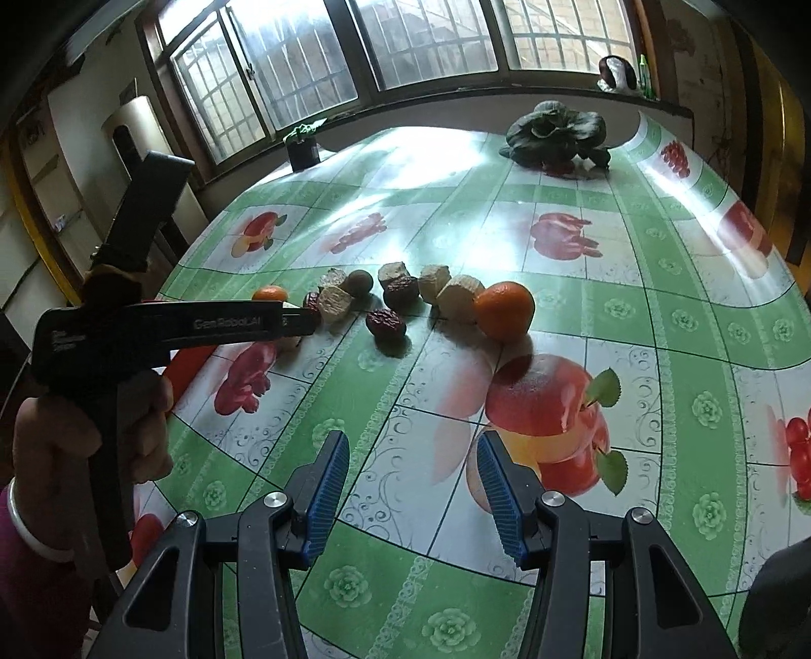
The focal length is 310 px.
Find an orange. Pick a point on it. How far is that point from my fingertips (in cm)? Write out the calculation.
Where the fingertips would meet: pixel (410, 446), depth ≈ 12.9 cm
Orange: pixel (502, 307), depth ≈ 15.9 cm
Ahead = object depth − fingertip depth = 15.9 − 12.9 = 3.0 cm
Right of the fingertips ≈ 4.9 cm
Down from the fingertips ≈ -6.4 cm
Total distance = √(ahead² + right² + down²) = √(3.0² + 4.9² + (-6.4)²) = 8.6 cm
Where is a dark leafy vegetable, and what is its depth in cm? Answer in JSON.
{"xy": [556, 134], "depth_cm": 31.6}
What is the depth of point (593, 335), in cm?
16.3
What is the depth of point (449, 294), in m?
0.185
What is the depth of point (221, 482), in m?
0.161
